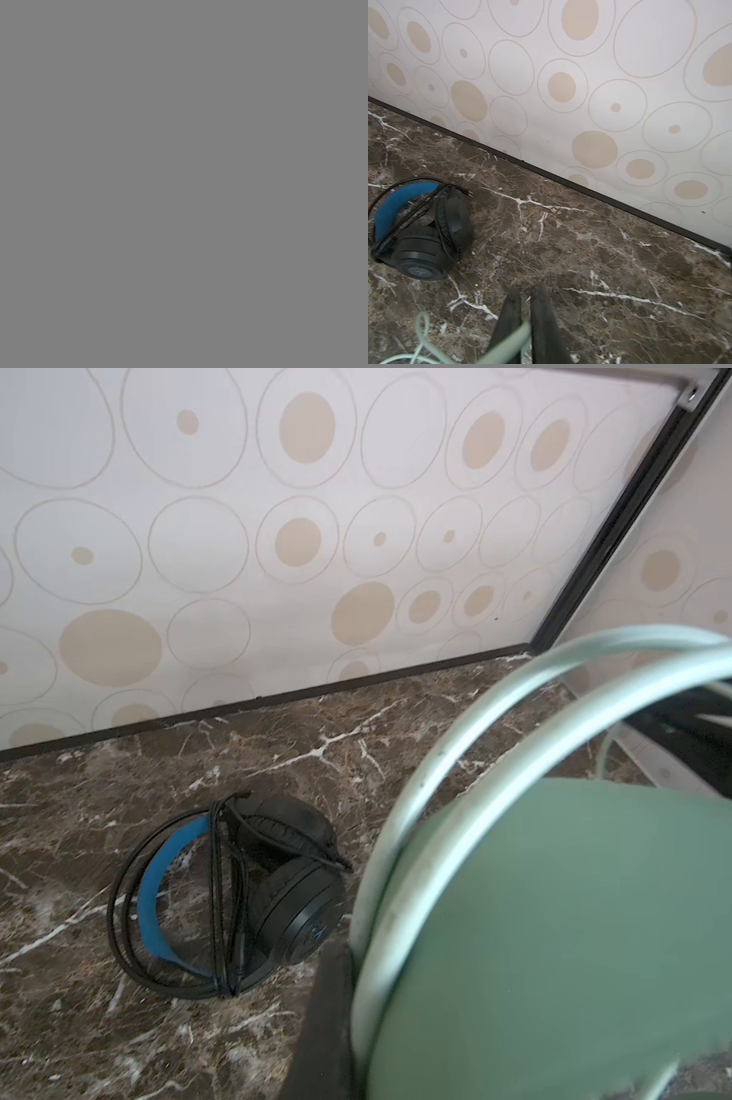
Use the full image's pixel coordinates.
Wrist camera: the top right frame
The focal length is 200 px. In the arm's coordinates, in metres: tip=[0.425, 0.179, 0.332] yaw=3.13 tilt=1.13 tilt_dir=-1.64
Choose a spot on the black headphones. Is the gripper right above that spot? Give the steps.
Black headphones: pixel (421, 239)
Spot straight below the gripper: (502, 333)
Error right in the image ≈ -0.134 m
Error up in the image ≈ 0.108 m
Image right, in the arm's axes = (cos(yaw), sin(yaw)) = (cos(3.13), sin(3.13)) = (-1.000, 0.012)
Image up, in the arm's axes = (-sin(yaw), cos(yaw)) = (-0.012, -1.000)
Move = error right × image right + error up × image up = -0.134 × (-1.000, 0.012) + 0.108 × (-0.012, -1.000) = (0.133, -0.110) m
Target = tip + move = (0.425, 0.179) + (0.133, -0.110) = (0.558, 0.069) m
Distance to move = √(0.133² + (-0.110)²) = 0.173 m
Lined up (within 0.02 m)? 0.173 ≥ 0.02, so no
